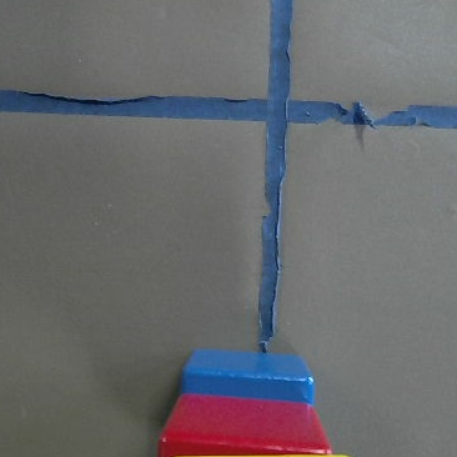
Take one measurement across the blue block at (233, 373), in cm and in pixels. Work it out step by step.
Actual size ≈ 4.8 cm
Opposite edges: (184, 369), (312, 380)
Size in the image = √((312 - 184)² + (380 - 369)²) = 128 px
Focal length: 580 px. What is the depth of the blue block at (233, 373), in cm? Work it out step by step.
Distance = focal length × actual size / size in the image = 580 × 4.8 / 128 = 21.8 cm
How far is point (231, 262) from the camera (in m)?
0.264
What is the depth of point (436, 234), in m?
0.261
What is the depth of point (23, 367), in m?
0.268
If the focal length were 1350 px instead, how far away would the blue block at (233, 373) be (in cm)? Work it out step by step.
Distance = focal length × actual size / size in the image = 1350 × 4.8 / 128 = 50.6 cm
